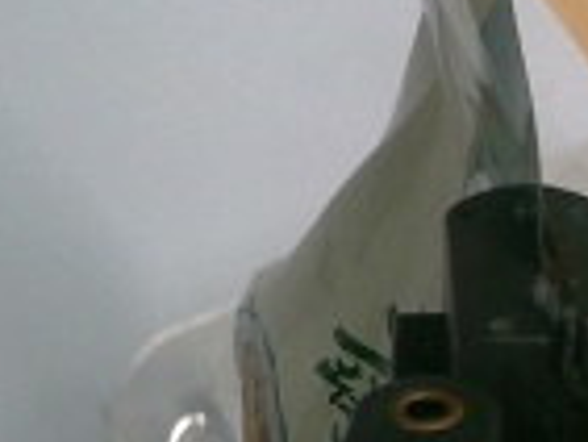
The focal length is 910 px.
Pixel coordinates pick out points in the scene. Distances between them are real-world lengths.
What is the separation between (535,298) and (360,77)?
29.4cm

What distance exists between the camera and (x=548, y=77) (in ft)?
1.283

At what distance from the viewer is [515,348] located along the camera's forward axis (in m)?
0.080

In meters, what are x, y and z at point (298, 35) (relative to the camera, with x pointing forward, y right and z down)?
(0.376, 0.003, -0.076)

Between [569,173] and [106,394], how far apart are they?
0.167 metres

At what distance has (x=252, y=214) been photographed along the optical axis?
33.6cm

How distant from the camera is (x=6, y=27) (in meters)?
0.354

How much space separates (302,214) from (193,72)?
0.071 m

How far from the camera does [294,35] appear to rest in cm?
37.6

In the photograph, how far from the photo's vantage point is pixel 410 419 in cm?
7.3

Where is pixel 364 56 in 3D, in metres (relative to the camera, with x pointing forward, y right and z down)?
(0.378, 0.030, -0.069)

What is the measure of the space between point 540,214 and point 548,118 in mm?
290

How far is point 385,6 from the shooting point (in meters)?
0.391

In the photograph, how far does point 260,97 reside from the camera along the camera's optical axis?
1.179ft

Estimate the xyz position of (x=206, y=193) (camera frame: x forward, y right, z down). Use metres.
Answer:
(0.337, -0.030, -0.010)

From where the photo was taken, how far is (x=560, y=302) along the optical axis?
0.085 metres
